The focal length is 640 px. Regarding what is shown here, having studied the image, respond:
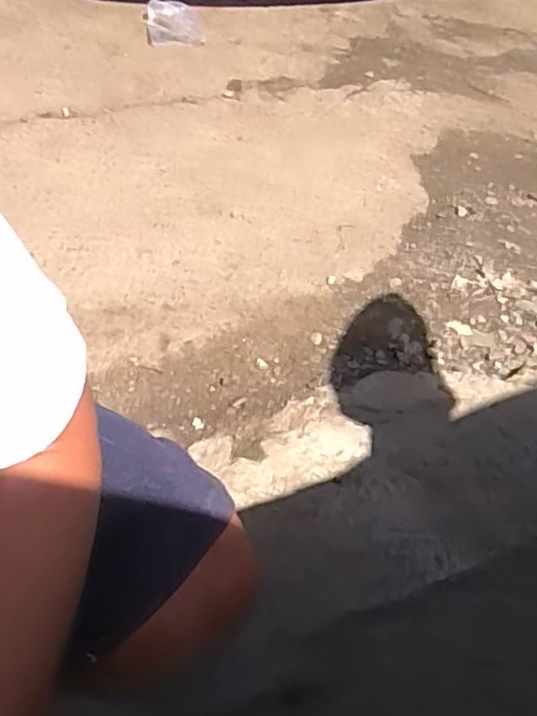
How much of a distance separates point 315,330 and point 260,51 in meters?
0.80

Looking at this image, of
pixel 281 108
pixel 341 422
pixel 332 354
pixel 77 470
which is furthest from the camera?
pixel 281 108

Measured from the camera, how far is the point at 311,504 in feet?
2.72

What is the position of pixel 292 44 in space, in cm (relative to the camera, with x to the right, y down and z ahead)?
(5.9, -77.2, 151.0)

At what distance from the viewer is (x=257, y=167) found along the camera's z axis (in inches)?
48.91

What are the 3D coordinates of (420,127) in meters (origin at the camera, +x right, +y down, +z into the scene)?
(0.336, -0.509, 1.374)

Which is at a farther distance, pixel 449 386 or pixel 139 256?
pixel 139 256

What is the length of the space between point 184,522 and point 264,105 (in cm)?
119.9

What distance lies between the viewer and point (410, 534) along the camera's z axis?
0.82 meters

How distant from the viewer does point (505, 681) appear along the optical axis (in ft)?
2.42

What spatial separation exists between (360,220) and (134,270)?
43.5cm

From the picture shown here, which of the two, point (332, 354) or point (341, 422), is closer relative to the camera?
point (341, 422)

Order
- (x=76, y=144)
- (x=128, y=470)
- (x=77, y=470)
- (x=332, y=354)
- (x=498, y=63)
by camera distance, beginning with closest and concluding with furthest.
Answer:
(x=77, y=470)
(x=128, y=470)
(x=332, y=354)
(x=76, y=144)
(x=498, y=63)

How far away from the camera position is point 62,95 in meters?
1.31

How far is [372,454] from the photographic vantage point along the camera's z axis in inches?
34.28

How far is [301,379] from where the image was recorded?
0.99m

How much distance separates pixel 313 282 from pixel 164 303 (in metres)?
0.26

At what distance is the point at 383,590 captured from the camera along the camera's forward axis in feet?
2.59

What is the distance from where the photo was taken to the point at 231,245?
1121 mm

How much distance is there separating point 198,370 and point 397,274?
40.0 cm

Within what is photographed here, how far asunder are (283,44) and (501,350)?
3.109 ft

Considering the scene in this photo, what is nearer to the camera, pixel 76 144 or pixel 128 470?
pixel 128 470

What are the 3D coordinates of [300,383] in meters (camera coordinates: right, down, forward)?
(0.049, 0.038, 0.980)
